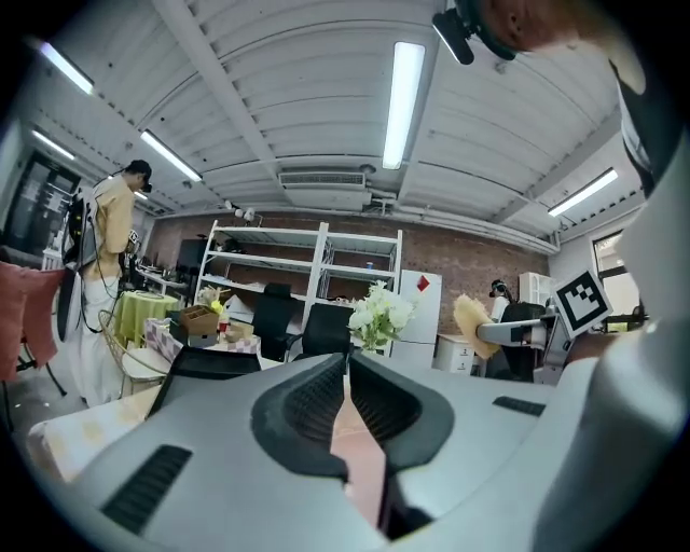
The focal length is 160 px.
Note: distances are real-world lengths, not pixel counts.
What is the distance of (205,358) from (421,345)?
1984mm

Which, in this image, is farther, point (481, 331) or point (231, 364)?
point (231, 364)

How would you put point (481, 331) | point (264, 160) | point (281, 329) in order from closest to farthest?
point (481, 331), point (281, 329), point (264, 160)

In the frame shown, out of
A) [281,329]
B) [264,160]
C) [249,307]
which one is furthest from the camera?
[249,307]

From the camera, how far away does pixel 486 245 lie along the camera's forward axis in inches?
95.41

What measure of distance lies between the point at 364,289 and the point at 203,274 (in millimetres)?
2599

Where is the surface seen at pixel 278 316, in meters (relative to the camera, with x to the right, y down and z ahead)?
(-0.702, 0.441, 1.642)

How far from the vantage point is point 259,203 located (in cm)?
286.1

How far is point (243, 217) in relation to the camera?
2357mm

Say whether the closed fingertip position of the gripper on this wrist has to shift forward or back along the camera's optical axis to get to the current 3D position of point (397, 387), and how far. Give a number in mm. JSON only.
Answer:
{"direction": "back", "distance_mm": 51}

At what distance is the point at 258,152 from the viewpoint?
1.694 m

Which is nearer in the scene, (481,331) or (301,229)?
(481,331)

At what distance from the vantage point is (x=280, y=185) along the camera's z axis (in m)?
2.268

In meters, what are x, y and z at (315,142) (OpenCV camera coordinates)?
(-0.369, -1.682, 1.717)

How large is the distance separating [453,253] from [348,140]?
234.5 cm

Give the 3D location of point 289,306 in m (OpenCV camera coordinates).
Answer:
(-0.601, 0.345, 1.711)

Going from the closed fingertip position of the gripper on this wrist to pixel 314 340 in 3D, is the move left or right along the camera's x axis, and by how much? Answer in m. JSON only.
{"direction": "left", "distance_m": 0.307}

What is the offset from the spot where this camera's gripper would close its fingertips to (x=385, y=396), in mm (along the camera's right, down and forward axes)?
(12, 4, -44)

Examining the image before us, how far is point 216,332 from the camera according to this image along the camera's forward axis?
74.1 centimetres

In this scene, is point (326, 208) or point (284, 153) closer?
point (284, 153)

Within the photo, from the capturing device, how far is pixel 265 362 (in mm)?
486

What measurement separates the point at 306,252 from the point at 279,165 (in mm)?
1440

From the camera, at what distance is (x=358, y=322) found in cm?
40.7

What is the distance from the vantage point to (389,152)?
1.343 metres

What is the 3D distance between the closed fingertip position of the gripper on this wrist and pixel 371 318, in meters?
0.287

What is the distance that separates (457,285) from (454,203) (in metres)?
1.385

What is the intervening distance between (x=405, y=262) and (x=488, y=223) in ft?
5.578
